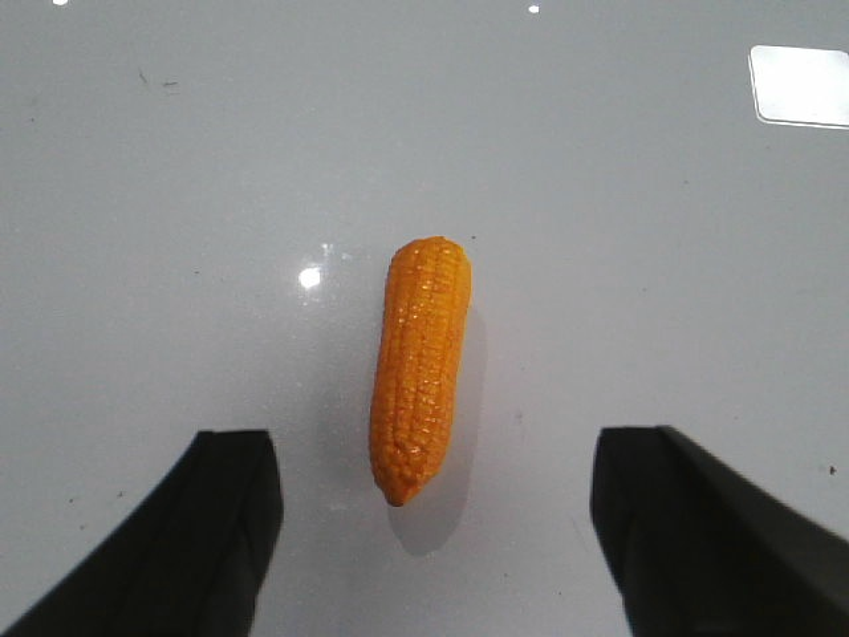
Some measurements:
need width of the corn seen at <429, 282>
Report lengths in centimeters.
3.7 centimeters
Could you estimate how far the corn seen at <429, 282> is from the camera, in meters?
0.322 meters
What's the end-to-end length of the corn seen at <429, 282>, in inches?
5.2 inches
